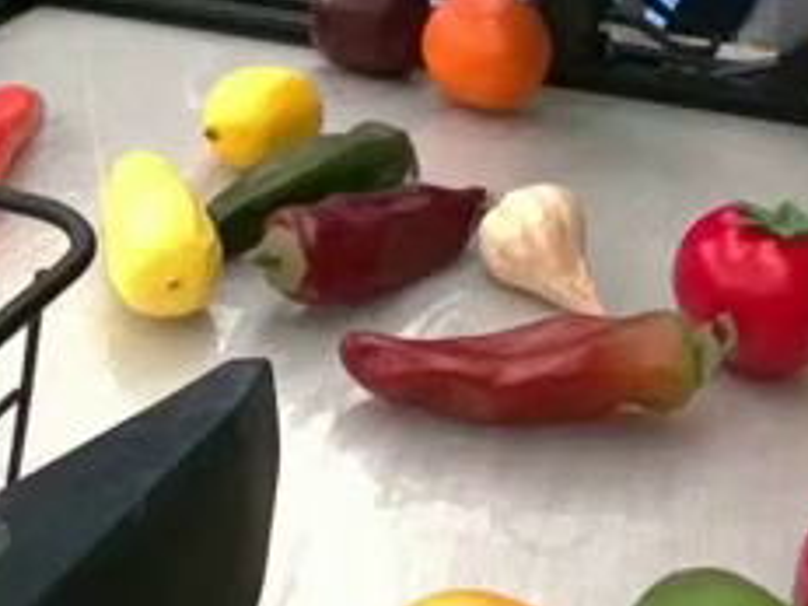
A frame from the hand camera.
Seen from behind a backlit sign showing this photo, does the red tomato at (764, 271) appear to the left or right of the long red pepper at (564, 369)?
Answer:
Left.
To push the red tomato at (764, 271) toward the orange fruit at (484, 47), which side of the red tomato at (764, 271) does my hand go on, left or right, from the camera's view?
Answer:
Right.
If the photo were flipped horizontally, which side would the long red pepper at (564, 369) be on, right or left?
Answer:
Left.
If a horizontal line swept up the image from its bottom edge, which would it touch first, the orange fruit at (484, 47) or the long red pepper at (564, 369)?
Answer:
The long red pepper.
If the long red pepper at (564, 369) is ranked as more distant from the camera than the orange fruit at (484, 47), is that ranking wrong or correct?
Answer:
Wrong.
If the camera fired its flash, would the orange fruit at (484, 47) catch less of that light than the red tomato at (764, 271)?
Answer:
Yes.
